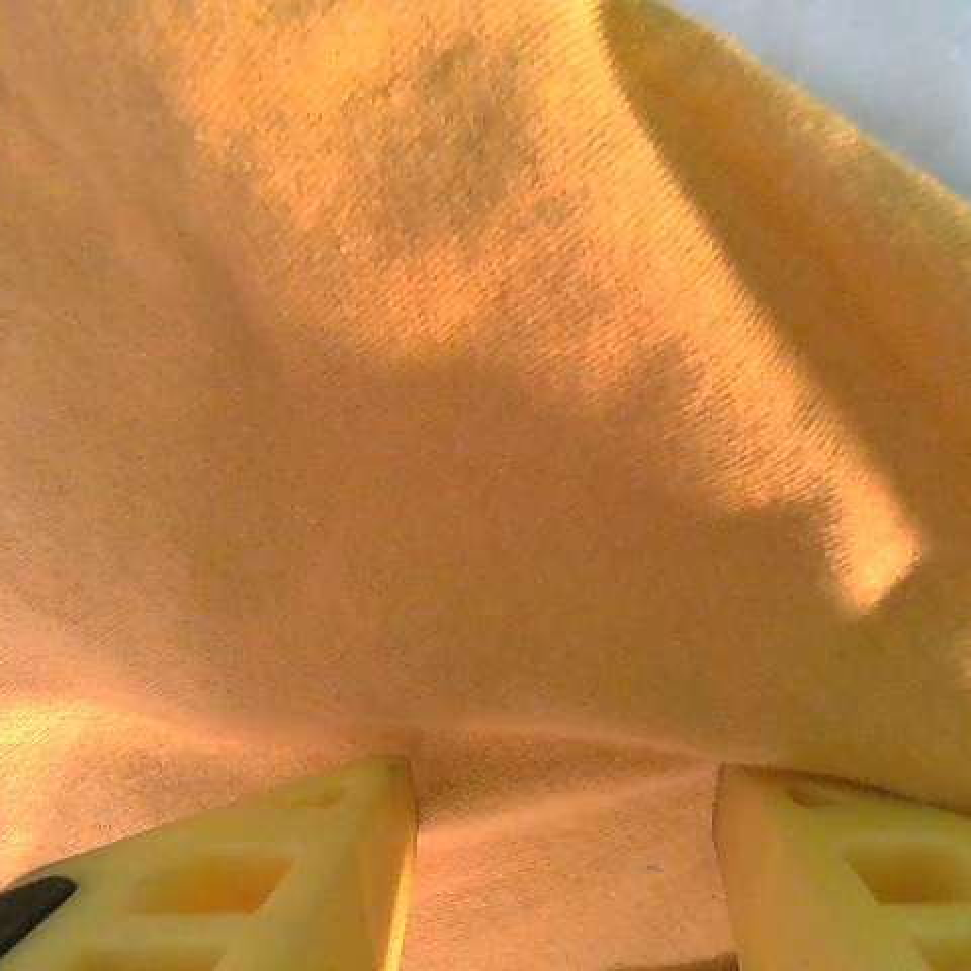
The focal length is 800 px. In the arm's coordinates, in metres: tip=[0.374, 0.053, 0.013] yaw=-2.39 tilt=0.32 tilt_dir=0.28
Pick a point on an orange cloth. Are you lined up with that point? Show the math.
Orange cloth: pixel (528, 405)
Going straight down, the gripper lands at: (572, 794)
Gap right in the image ~ -0.004 m
Gap up in the image ~ 0.047 m
Image right, in the arm's axes = (cos(yaw), sin(yaw)) = (cos(-2.39), sin(-2.39)) = (-0.731, -0.683)
Image up, in the arm's axes = (-sin(yaw), cos(yaw)) = (0.683, -0.731)
Move = gap right * image right + gap up * image up = -0.004 * (-0.731, -0.683) + 0.047 * (0.683, -0.731) = (0.035, -0.032) m
Goal = tip + move = (0.374, 0.053) + (0.035, -0.032) = (0.409, 0.021) m
Length of the move = sqrt(0.035**2 + (-0.032)**2) = 0.047 m
Lined up (within 0.02 m)? 0.047 >= 0.02, so no
